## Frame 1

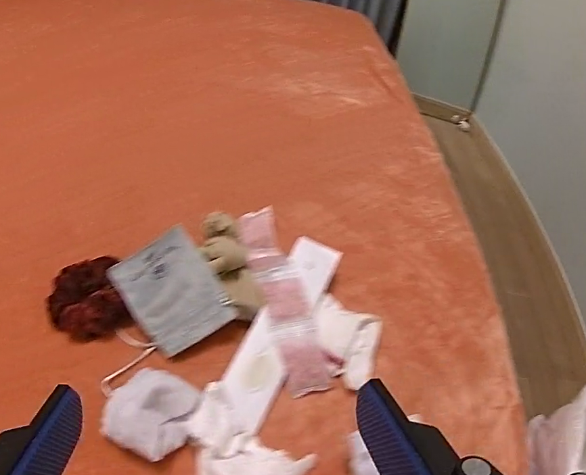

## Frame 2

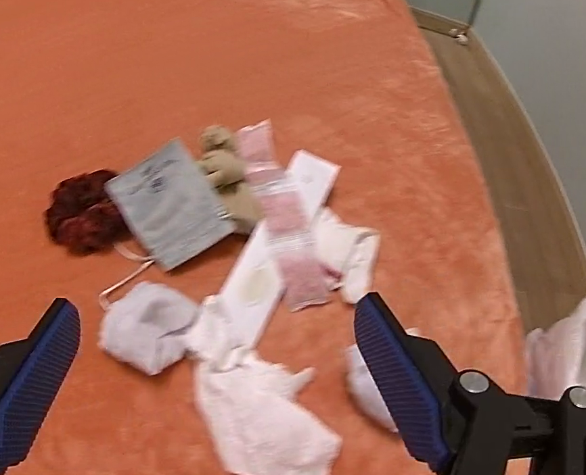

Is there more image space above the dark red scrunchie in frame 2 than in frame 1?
No
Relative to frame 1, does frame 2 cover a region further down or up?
Down
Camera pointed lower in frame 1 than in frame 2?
No
